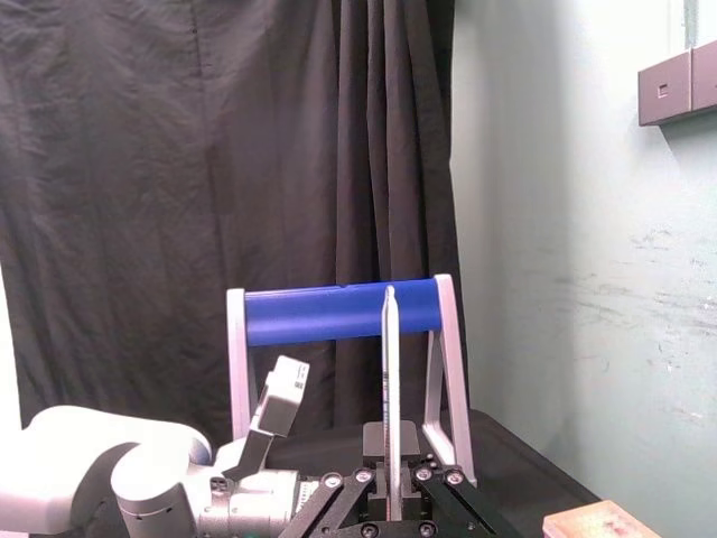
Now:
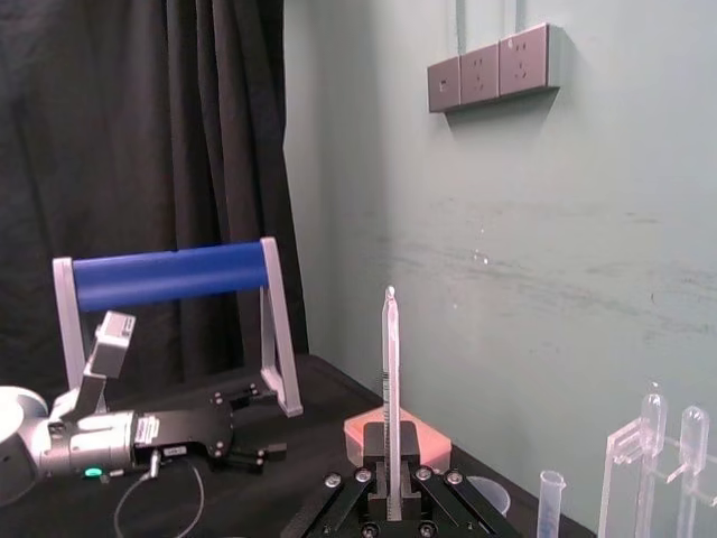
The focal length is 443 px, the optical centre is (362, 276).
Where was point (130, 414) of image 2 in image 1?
[293, 475]
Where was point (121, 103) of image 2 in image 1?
[294, 144]
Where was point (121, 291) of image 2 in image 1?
[287, 327]
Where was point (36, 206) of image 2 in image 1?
[217, 241]
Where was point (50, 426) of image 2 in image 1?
[213, 481]
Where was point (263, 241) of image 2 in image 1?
[438, 278]
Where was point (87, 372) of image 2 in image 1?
[254, 427]
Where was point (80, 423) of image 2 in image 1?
[242, 482]
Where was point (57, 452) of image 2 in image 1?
[217, 511]
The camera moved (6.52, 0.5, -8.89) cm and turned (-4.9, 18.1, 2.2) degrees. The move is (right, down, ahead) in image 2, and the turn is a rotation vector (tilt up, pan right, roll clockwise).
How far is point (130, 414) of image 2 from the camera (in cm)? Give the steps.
Match in image 1: (293, 475)
Lens distortion: small
With the camera's turn undone = (293, 475) rotated by (4.9, -18.1, -2.2) degrees = (150, 454)
Shift in y = 454 - 414 = 40 px
Pixels from centre = 454 - 276 = 178 px
Depth = (focal length * move down - pixels from centre * move ahead) / shift = (443 * 0.5 - 178 * (-8.89)) / 40 = (221.5 - (-1582.42)) / 40 = 1803.92 / 40 = 45.1 cm
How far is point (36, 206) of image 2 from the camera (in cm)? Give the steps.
Match in image 1: (217, 241)
Lens distortion: small
With the camera's turn undone = (217, 241) rotated by (4.9, -18.1, -2.2) degrees = (32, 202)
Shift in x = 32 - 36 = -4 px, too small to triangulate
Depth ~ 115.4 cm
